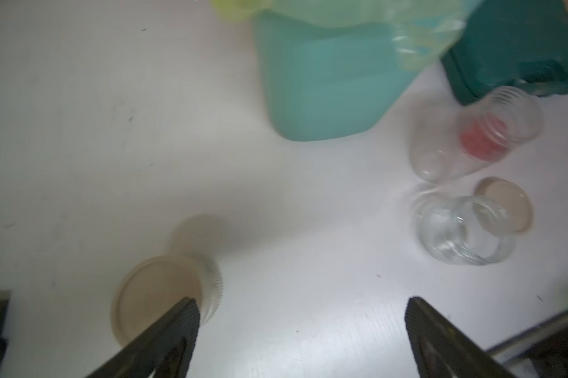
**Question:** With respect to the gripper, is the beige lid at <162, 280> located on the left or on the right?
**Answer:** From the hand's current position, the beige lid at <162, 280> is to the left.

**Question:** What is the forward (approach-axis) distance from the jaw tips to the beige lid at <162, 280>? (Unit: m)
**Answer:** The approach depth from the fingertips to the beige lid at <162, 280> is about 0.079 meters.

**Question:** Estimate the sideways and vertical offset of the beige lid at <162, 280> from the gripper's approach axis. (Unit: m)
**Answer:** The in-plane displacement from the gripper axis to the beige lid at <162, 280> amounts to 0.131 meters left and 0.074 meters down.

